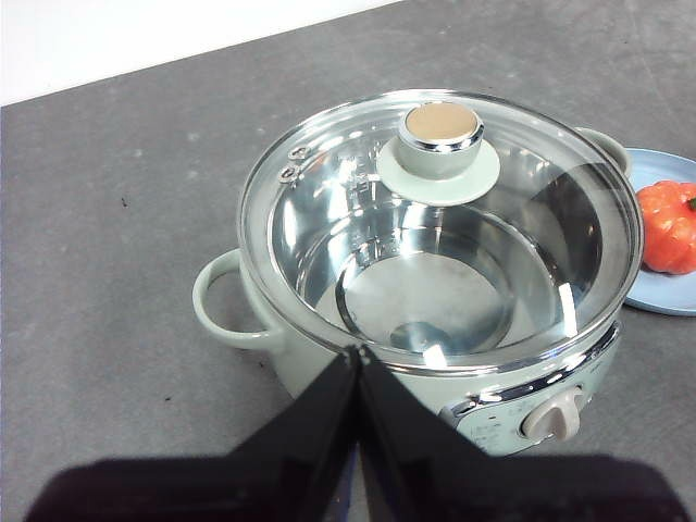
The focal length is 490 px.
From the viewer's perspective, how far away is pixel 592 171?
1.030 feet

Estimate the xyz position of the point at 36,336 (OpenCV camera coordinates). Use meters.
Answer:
(-0.275, 0.064, 0.426)

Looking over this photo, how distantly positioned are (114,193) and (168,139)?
0.329ft

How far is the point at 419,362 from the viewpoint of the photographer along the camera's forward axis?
0.766ft

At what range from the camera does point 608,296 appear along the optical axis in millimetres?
255

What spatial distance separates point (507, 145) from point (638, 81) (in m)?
0.406

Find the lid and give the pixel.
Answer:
(435,218)

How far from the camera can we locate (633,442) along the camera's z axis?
1.129 feet

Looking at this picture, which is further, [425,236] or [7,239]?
[7,239]

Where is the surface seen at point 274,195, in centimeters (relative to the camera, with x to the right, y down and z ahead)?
(-5.5, -4.5, 33.4)

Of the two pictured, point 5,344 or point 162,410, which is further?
point 5,344

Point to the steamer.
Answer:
(327, 360)

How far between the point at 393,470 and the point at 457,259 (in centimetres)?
33.3

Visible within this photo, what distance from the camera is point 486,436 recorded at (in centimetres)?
26.7

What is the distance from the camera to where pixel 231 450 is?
1.164ft

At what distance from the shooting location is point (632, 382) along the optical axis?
372 mm

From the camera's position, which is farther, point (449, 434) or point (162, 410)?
point (162, 410)

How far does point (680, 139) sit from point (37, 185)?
0.720 meters

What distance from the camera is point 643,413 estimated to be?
356 mm
